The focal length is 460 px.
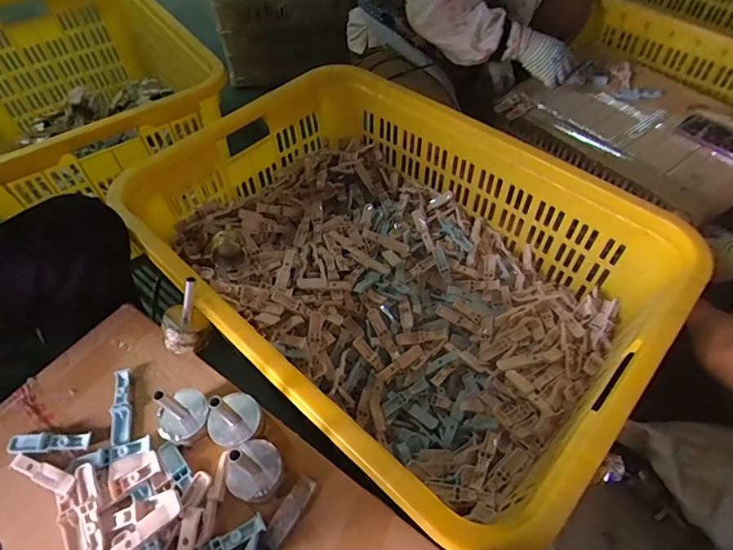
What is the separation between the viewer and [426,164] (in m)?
0.993

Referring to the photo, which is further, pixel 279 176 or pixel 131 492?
pixel 279 176

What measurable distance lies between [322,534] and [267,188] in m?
0.696

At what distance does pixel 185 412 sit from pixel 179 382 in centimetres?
7.8

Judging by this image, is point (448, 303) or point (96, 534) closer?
point (96, 534)

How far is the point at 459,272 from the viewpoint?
91.3 cm

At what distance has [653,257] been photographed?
0.921 metres

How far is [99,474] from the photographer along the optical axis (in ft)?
1.683

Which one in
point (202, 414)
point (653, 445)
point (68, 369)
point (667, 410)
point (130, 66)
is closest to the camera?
point (202, 414)

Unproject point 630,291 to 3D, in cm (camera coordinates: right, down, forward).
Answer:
(59.1, 3.7, 102.1)

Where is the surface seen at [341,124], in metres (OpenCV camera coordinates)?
(-0.058, -0.348, 1.055)

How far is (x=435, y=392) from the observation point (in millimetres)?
808

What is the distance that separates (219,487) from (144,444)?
108mm

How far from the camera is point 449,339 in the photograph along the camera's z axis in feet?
2.808

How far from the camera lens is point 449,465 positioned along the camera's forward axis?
0.723 m

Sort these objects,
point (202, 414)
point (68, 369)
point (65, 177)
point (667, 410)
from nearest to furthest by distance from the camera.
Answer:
point (202, 414) < point (68, 369) < point (65, 177) < point (667, 410)

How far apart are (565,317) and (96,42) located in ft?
5.083

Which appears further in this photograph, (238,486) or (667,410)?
(667,410)

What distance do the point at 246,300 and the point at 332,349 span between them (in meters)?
0.166

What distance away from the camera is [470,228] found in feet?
3.190

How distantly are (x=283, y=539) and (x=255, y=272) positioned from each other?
43.7 cm

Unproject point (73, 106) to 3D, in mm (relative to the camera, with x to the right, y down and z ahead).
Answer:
(-732, -420, 1139)

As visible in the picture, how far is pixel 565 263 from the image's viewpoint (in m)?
0.950
